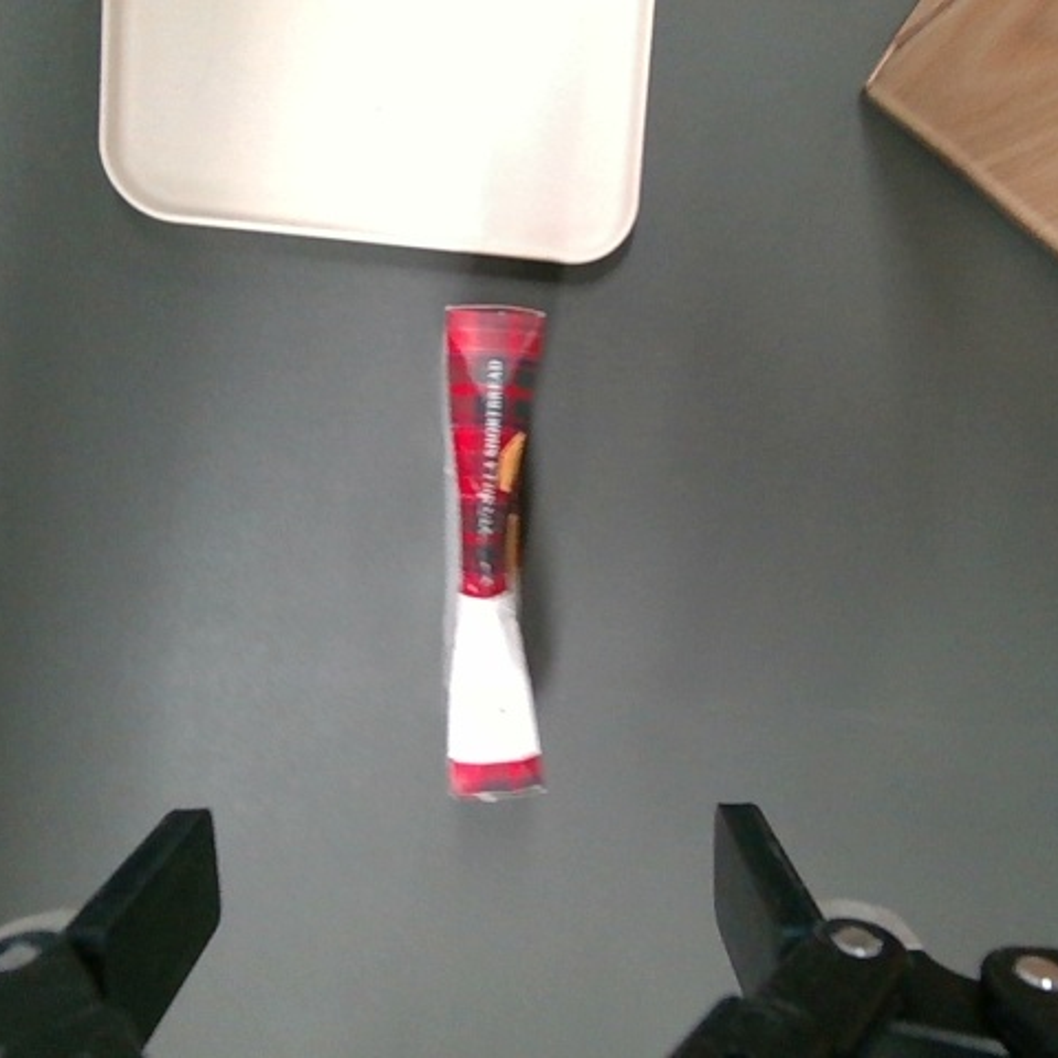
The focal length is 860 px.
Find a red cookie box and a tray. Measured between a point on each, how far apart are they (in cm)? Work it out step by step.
Red cookie box: at (490, 554), depth ≈ 35.0 cm
Tray: at (380, 113), depth ≈ 42.4 cm
Difference across the image ≈ 22.6 cm
Depth difference = 42.4 − 35.0 = 7.4 cm
Distance = √(difference across the image² + depth difference²) = √(22.6² + 7.4²) = 23.8 cm
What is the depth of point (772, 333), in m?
0.467
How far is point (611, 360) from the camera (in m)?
0.457
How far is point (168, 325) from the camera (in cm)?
42.5
